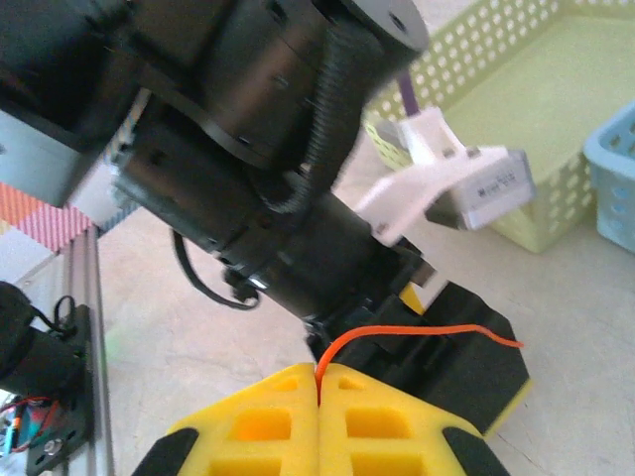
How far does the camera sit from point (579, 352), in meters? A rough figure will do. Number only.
0.23
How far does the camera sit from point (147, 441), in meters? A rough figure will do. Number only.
0.33
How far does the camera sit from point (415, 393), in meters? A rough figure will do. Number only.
0.15
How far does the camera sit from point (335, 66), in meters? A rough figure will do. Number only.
0.09
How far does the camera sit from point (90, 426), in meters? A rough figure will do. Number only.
0.37
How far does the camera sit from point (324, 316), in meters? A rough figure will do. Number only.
0.17
